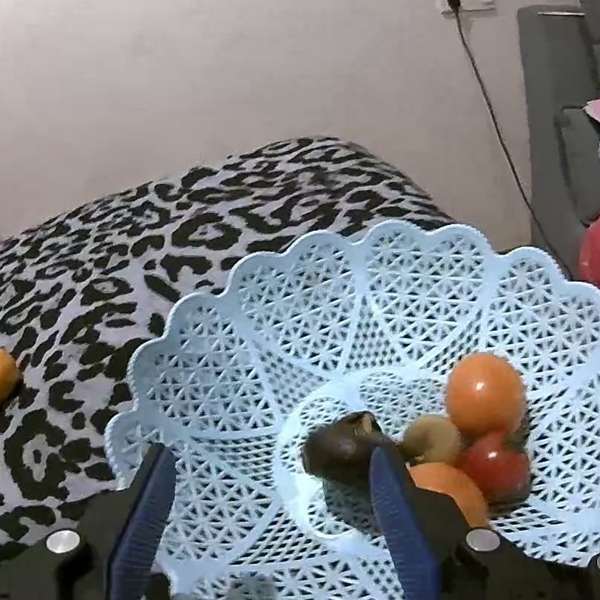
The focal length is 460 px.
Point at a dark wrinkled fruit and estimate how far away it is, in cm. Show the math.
Location: (337, 450)
Edges: (325, 479), (368, 412)
Apparent size = sqrt((368 - 325)**2 + (479 - 412)**2) = 80 px
Actual size ~ 3.0 cm
Depth = focal length * actual size / apparent size = 460 * 3.0 / 80 = 17.2 cm
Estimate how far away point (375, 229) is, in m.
0.242
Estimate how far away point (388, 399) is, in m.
0.219
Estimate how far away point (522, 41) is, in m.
0.946
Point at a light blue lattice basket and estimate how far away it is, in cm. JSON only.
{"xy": [275, 558], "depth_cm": 16.3}
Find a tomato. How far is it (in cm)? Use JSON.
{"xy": [497, 467], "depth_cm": 15.0}
